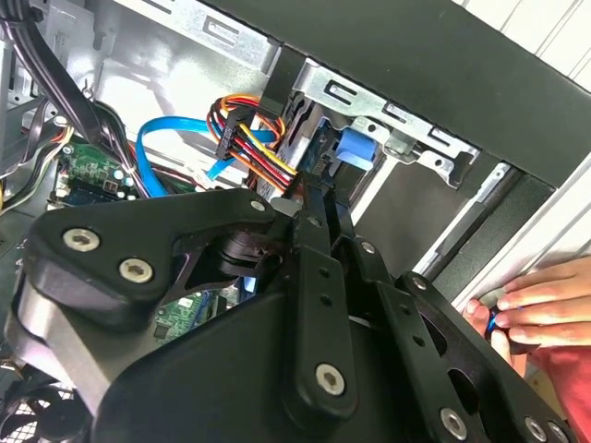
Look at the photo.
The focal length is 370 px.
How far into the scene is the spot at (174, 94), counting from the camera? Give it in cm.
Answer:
About 29 cm.
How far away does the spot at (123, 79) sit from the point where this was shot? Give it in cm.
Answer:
Its depth is about 29 cm.
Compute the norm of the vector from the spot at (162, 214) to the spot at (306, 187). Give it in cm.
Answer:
Just about 7 cm.
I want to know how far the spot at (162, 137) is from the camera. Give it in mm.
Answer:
Estimated at 310 mm.
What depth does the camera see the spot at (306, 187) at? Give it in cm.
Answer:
Approximately 14 cm.
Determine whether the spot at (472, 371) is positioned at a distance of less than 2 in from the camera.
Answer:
No.
